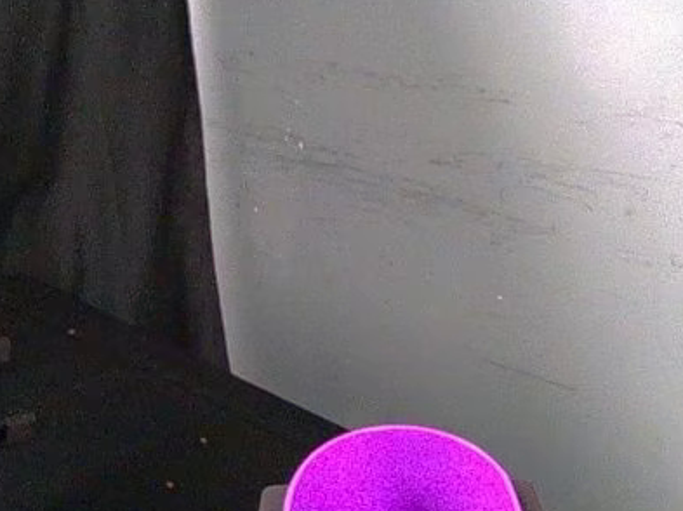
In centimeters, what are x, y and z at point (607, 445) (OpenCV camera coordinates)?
(31.5, 22.6, 80.3)

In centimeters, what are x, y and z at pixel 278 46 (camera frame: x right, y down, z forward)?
(-8.6, -28.8, 94.3)

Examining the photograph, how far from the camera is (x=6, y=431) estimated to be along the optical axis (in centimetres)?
45.6

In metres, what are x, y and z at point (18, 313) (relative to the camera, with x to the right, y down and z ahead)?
(-0.394, 0.071, 0.836)

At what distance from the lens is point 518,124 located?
76.6cm

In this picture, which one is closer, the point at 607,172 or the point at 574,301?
the point at 607,172

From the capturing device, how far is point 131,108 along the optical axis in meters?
0.978

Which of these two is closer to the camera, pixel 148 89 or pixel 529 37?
pixel 529 37

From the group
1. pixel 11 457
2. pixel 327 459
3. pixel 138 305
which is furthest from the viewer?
pixel 138 305

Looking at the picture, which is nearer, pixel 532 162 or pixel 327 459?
pixel 327 459

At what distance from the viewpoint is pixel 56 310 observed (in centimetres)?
84.9

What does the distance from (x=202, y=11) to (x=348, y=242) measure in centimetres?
40.8

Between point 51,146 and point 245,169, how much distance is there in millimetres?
274

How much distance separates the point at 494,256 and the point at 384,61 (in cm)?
27.5

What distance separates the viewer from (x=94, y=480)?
55.5 cm

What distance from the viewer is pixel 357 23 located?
0.859 metres

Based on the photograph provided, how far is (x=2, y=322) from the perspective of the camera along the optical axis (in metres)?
0.811

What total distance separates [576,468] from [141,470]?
53.5 centimetres

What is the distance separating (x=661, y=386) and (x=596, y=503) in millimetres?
187

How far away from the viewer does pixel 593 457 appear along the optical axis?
2.685 feet

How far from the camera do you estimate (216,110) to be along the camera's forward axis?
104.8 cm

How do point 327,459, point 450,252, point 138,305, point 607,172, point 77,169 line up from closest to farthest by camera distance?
point 327,459, point 607,172, point 450,252, point 77,169, point 138,305

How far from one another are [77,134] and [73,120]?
0.066 ft
